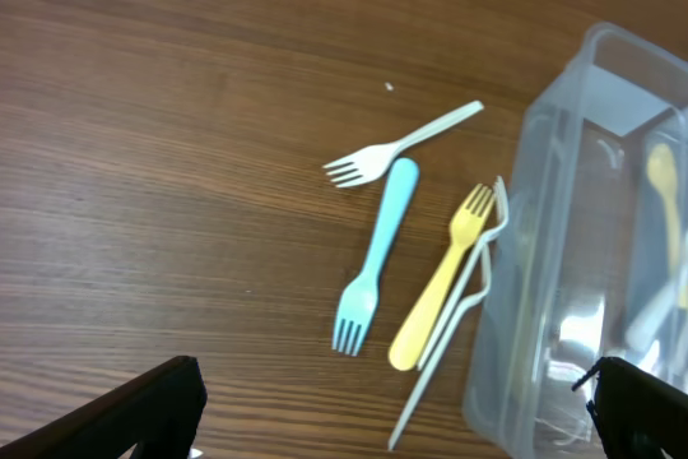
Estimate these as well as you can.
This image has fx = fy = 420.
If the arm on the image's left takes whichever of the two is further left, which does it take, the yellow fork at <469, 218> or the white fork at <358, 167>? The white fork.
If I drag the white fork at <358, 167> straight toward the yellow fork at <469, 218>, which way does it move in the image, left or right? Right.
